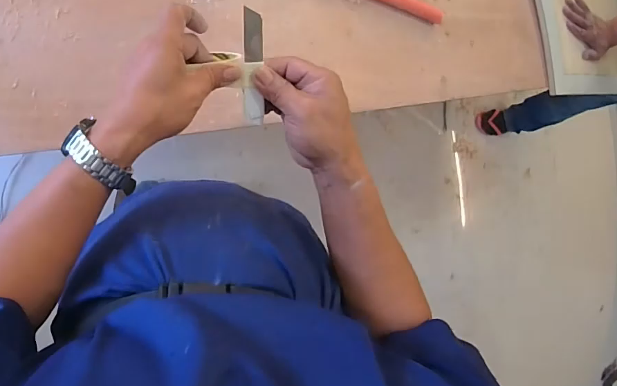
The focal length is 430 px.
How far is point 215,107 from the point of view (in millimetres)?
592

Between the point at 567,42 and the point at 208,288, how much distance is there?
944mm

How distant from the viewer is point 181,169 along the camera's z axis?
4.389 feet

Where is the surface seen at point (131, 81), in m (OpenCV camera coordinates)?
(-0.141, -0.088, 0.312)

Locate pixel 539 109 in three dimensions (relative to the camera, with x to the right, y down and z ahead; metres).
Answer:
(0.918, -0.272, 1.467)

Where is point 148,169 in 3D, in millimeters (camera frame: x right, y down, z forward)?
(-510, -70, 1303)

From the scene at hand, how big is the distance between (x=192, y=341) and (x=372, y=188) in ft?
0.75

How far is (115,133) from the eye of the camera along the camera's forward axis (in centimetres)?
30.7

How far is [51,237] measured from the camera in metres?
0.29

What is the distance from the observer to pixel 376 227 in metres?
0.40

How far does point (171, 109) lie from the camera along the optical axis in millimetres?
324

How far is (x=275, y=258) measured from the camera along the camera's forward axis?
0.35m

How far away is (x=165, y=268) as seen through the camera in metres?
0.31

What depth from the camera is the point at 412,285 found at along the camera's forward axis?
41.8 centimetres
